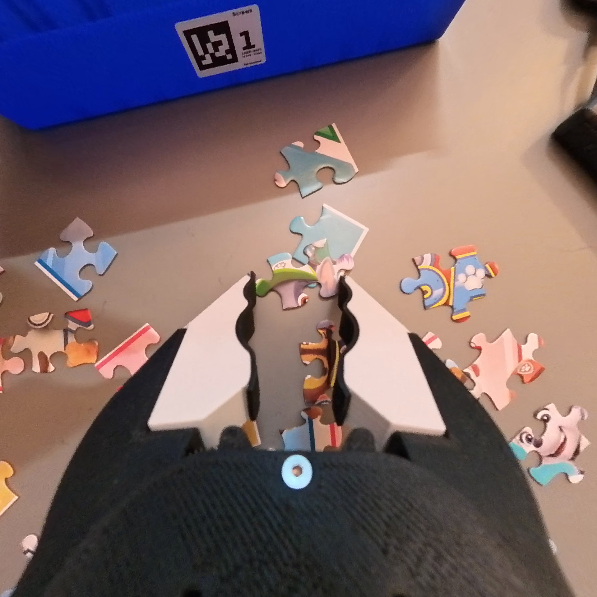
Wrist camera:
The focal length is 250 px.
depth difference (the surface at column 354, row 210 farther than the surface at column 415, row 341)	7.0 centimetres.
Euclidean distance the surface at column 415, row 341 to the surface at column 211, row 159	15.7 centimetres.
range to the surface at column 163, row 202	15.7 centimetres.
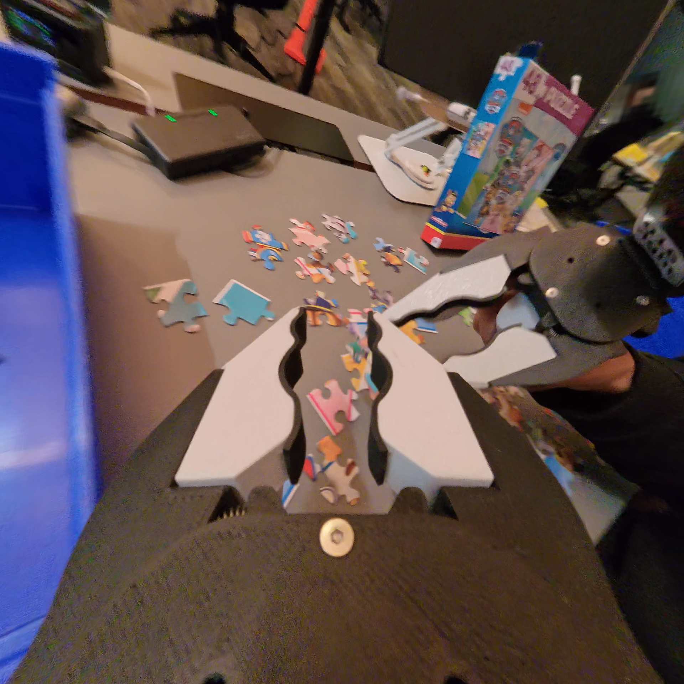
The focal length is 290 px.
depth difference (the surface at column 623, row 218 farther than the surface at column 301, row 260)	416.5 centimetres.
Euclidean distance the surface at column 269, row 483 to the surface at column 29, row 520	17.3 centimetres.
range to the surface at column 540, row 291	17.3 centimetres.
